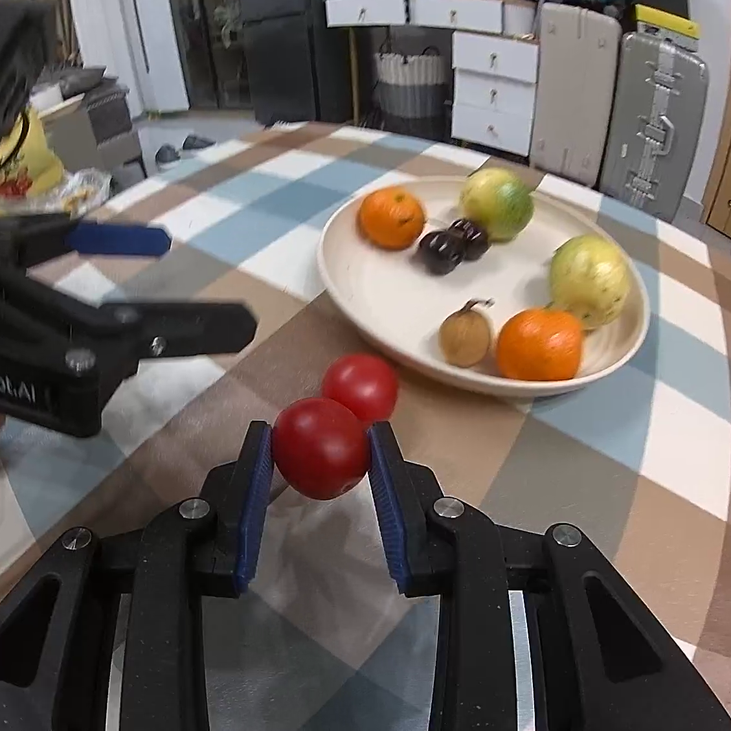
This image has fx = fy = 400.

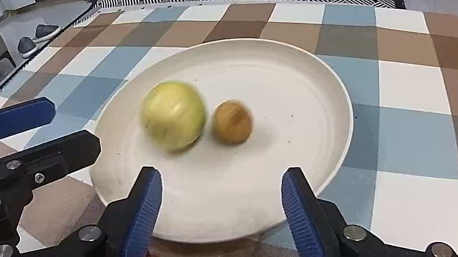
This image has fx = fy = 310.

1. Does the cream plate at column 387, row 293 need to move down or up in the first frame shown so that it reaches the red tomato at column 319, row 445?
down
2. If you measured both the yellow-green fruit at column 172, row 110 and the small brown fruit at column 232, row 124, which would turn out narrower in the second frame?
small brown fruit
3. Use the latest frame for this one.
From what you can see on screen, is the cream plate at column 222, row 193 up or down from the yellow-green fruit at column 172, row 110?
down
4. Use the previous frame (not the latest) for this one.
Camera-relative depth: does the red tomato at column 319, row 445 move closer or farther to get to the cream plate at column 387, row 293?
farther
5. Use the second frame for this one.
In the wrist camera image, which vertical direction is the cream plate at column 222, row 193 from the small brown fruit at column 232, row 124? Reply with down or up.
down
